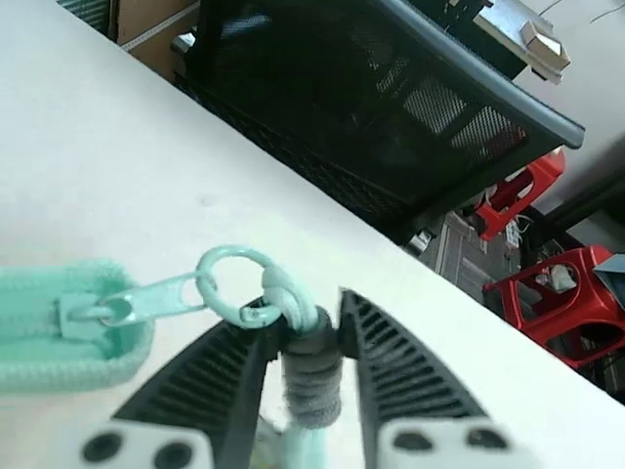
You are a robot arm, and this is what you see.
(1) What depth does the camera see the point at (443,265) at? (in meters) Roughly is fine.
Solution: About 1.76 m from the camera.
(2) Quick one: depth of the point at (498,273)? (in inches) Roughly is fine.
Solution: Looks like 75 in.
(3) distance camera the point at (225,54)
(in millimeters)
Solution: Somewhere near 557 mm.
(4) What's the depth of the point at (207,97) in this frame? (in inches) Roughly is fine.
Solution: Its depth is about 25 in.
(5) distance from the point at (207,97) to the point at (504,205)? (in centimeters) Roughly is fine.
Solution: Straight line: 171 cm.
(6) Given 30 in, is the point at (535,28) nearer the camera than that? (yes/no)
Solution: No
